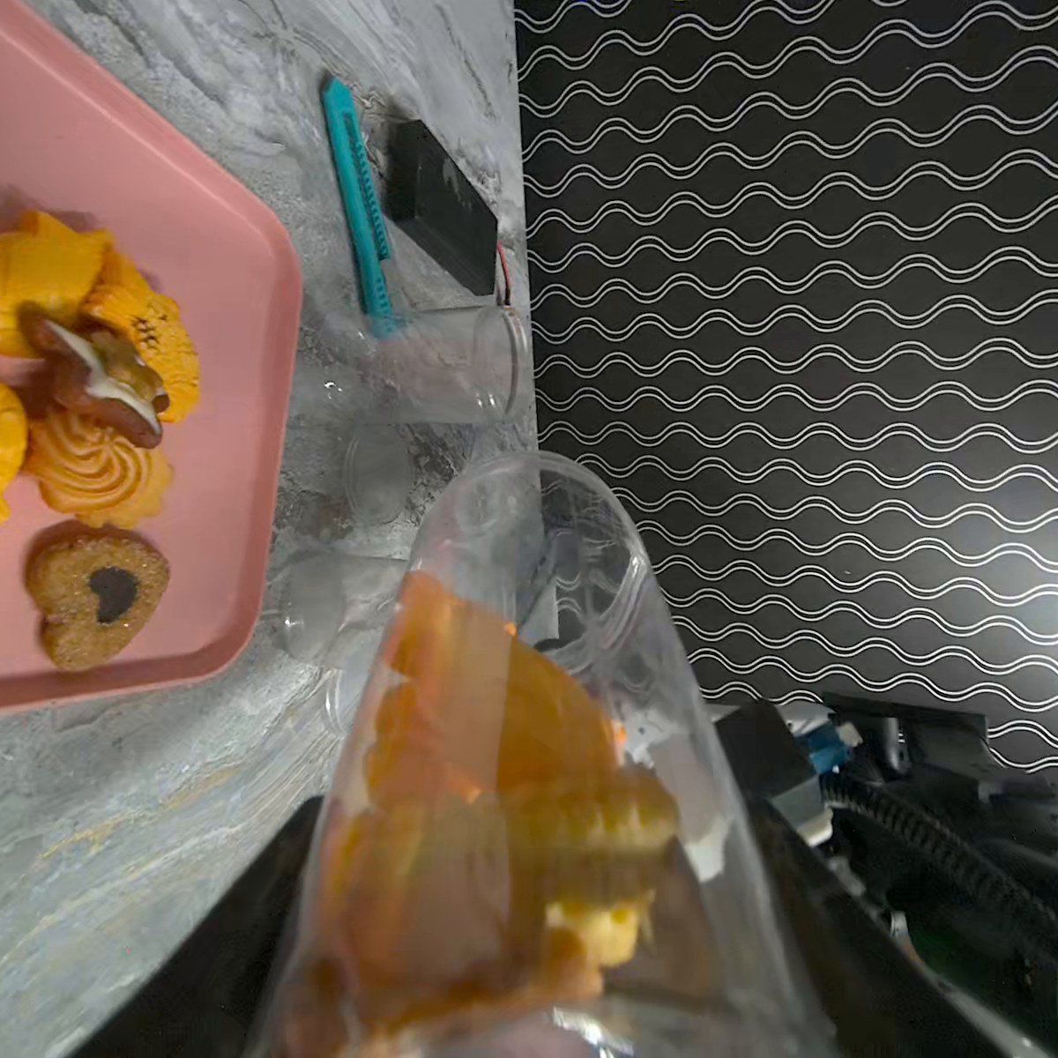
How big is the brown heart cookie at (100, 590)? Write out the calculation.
True span ≈ 4.5 cm
Edges: (86, 537), (118, 652)
Span in the image = √((118 - 86)² + (652 - 537)²) = 119 px
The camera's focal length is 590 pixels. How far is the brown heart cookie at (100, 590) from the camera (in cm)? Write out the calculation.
Distance from the camera = focal length × true span / span in the image = 590 × 4.5 / 119 = 22.3 cm
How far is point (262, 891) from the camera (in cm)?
7.3
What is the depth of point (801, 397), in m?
0.694
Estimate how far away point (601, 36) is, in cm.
66.7
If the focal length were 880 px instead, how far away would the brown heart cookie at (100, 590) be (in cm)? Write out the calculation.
Distance from the camera = focal length × true span / span in the image = 880 × 4.5 / 119 = 33.3 cm
